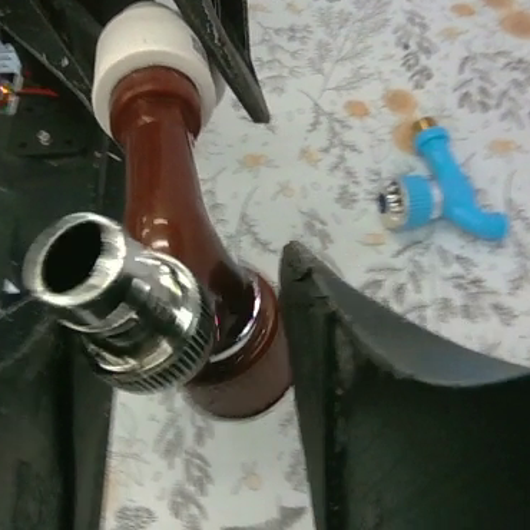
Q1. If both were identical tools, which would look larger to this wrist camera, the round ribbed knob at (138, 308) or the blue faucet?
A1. the round ribbed knob

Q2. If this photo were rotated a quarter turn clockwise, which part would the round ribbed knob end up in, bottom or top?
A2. top

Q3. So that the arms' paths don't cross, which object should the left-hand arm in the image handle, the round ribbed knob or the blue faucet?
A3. the round ribbed knob

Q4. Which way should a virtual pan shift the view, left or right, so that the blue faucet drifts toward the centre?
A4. right

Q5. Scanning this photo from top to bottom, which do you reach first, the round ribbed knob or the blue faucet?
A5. the blue faucet

